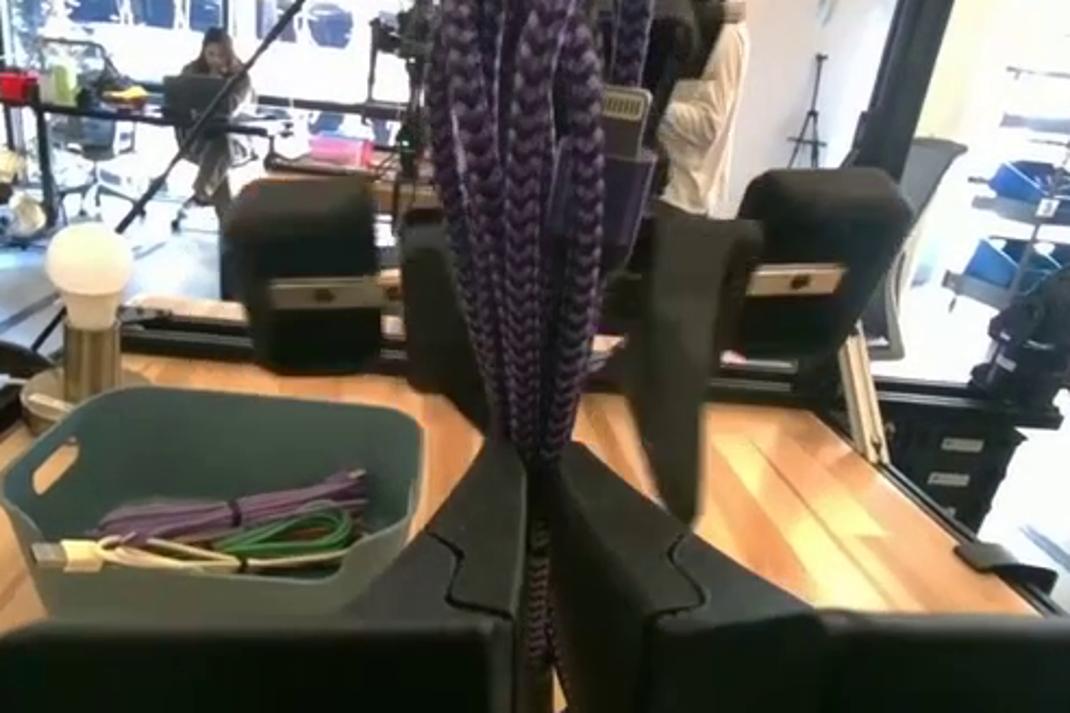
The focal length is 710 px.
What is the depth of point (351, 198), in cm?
18.6
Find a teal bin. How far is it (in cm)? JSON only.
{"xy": [179, 444], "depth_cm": 45.5}
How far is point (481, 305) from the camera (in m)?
0.096
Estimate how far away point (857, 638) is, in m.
0.035
